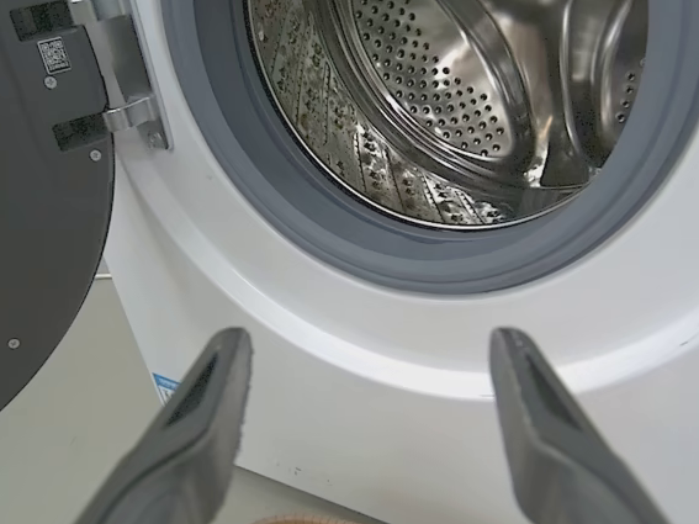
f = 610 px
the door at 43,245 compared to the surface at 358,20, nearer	the door at 43,245
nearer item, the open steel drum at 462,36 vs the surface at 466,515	the surface at 466,515
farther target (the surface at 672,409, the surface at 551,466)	the surface at 672,409
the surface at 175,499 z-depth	7.8 centimeters
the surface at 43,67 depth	41.4 centimeters
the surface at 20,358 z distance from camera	45.2 centimeters
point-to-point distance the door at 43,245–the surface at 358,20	49.2 centimeters
